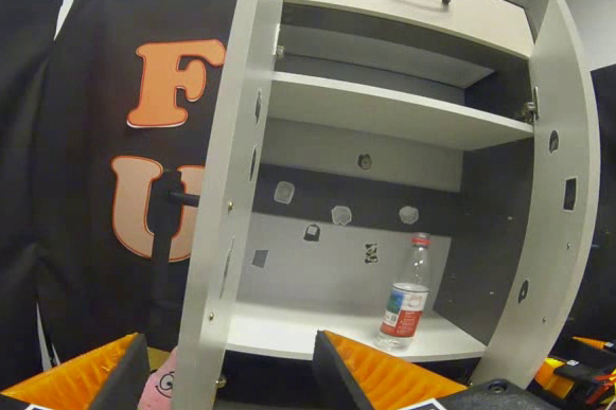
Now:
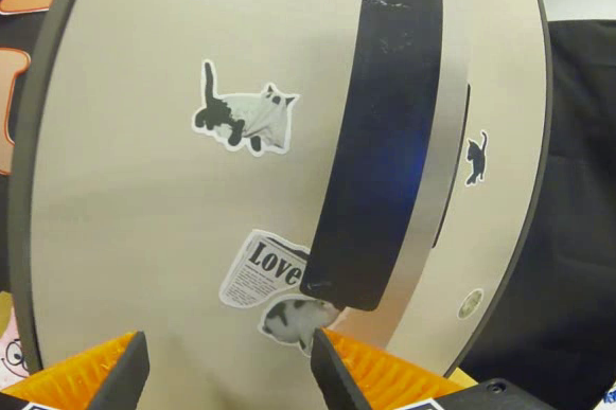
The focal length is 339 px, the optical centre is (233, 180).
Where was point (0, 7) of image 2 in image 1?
[129, 120]
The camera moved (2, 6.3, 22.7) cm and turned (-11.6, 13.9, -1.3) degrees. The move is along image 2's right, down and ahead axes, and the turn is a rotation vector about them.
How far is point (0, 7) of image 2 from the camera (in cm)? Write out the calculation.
Match in image 1: (129, 120)
Lens distortion: too large to triangulate
Estimated depth ≈ 51.0 cm
